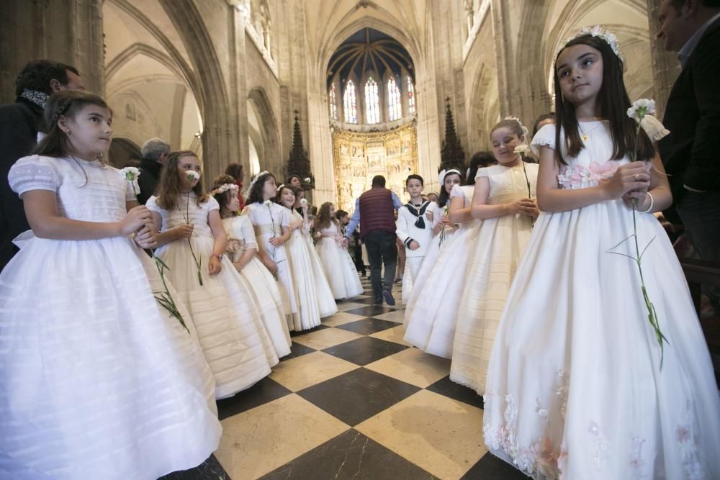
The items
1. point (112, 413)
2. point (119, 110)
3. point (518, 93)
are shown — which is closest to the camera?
point (112, 413)

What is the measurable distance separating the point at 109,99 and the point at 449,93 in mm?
13453

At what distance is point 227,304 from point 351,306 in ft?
9.49

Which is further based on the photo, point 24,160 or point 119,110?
point 119,110

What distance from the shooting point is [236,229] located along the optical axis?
2811 millimetres

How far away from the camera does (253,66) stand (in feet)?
35.2

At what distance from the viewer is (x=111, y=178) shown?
1479 mm

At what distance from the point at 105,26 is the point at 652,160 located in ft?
44.8

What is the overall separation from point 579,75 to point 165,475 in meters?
2.19

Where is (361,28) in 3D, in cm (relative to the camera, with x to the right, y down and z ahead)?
(13, -1518, 2294)

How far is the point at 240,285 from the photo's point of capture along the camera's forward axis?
89.8 inches

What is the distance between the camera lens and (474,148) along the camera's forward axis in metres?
12.5

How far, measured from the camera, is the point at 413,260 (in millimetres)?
4000

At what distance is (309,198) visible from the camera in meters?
13.0

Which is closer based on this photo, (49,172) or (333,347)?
(49,172)

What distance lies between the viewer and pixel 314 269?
167 inches

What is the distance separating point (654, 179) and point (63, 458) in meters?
2.20

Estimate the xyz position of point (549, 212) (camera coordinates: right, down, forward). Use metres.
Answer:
(0.73, -0.11, 1.23)

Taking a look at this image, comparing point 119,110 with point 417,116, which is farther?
point 417,116

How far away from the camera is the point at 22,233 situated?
4.70 feet

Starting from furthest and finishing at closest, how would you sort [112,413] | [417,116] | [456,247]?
[417,116], [456,247], [112,413]

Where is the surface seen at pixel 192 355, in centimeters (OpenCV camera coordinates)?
(-75, 52, 144)

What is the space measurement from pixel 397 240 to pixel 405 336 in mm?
3091
